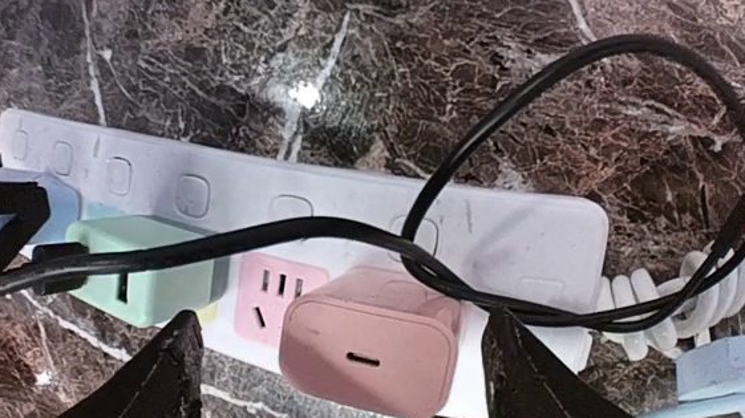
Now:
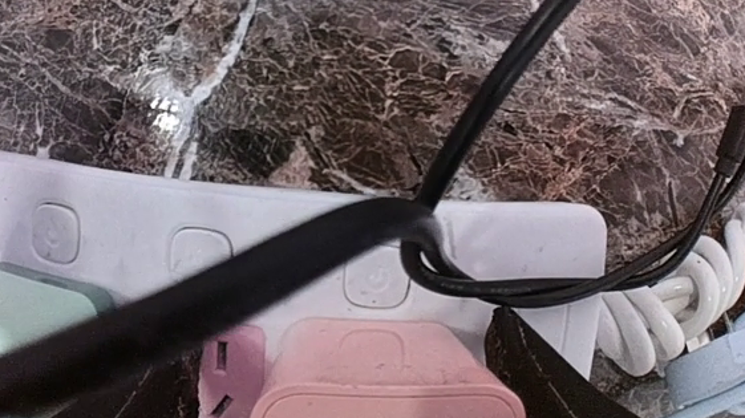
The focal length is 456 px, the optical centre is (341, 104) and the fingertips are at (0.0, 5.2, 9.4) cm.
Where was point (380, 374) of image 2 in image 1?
[370, 299]
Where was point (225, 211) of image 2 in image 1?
[309, 185]
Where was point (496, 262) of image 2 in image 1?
[502, 240]
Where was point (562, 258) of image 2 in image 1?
[562, 244]
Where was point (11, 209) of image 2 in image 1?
[161, 178]
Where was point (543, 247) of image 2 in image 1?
[546, 233]
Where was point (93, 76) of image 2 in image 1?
[223, 83]
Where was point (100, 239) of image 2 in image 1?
[223, 201]
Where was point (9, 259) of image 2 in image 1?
[158, 213]
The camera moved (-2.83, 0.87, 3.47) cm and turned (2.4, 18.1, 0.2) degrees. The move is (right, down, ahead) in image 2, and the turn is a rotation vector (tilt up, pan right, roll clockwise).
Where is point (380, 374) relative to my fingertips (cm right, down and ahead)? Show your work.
In image 1: (370, 299)
Lens distortion: large, but it mostly cancels out here
Without the rotation = (370, 299) rotated by (-2.4, -18.1, -0.2) degrees = (223, 329)
Shift in x = 223 - 380 = -157 px
Pixels from centre = 223 - 341 = -118 px
Depth = (focal length · move right - pixels from centre · move ahead) / shift = (456 · (-2.83) - (-118) · 3.47) / (-157) = (-1290.48 - (-409.46)) / (-157) = -881.02 / (-157) = 5.6 cm
Right of the camera ≈ 0.6 cm
Down from the camera ≈ 3.8 cm
Offset = (right, down, depth) - fingertips = (0.6, 3.8, 5.6) - (0.0, 5.2, 9.4) = (0.6, -1.4, -3.8) cm
Would the fingertips close on that exact spot? no
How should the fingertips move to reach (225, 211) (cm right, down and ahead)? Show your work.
In image 1: (309, 185)
Lens distortion: too large to triangulate
Depth ≈ 10.2 cm
Right of the camera = (x - centre x) · depth / focal length = (225 - 341) · 10.2 / 456 = -2.6 cm
Down from the camera = (y - centre y) · depth / focal length = (211 - 104) · 10.2 / 456 = 2.4 cm
Offset = (right, down, depth) - fingertips = (-2.6, 2.4, 10.2) - (0.0, 5.2, 9.4) = (-2.6, -2.8, 0.8) cm
Would the fingertips close on that exact spot? no
